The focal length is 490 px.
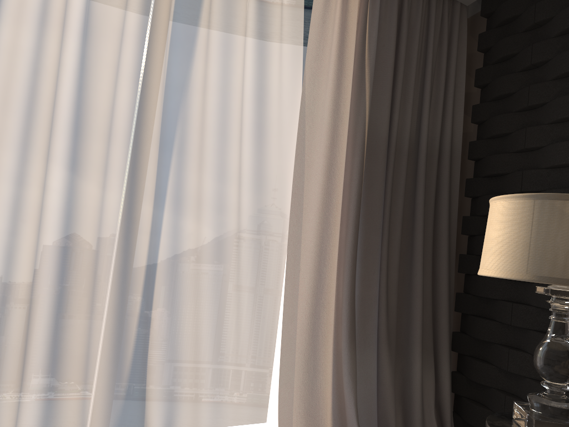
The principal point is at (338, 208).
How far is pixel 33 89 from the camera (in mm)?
1622

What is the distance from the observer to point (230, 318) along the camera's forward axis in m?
2.00

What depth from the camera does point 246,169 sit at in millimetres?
2109

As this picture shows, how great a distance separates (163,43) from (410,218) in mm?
1406

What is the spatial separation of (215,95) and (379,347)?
134 centimetres

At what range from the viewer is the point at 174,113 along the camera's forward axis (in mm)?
1938

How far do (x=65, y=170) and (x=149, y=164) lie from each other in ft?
0.93

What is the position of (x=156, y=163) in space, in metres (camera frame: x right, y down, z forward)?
(-0.68, -0.17, 1.84)

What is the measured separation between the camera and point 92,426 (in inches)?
69.8

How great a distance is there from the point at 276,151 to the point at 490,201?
1019 mm

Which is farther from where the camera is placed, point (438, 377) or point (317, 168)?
point (438, 377)

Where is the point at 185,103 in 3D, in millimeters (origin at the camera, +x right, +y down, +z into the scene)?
(-600, -413, 1926)

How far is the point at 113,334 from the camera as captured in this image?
1.80 metres

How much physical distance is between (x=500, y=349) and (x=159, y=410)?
1.46 m

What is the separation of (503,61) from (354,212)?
1.13 m

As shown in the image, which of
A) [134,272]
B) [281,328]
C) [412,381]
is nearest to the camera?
[134,272]

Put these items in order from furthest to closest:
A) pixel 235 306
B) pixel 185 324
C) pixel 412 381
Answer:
pixel 412 381, pixel 235 306, pixel 185 324

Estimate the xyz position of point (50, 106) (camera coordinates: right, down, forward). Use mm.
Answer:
(-962, -341, 1634)

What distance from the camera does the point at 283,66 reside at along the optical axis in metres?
2.18

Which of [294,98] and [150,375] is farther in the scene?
[294,98]

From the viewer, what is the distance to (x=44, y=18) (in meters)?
1.64

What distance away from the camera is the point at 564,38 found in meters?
2.15

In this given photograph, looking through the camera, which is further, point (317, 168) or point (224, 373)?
point (317, 168)
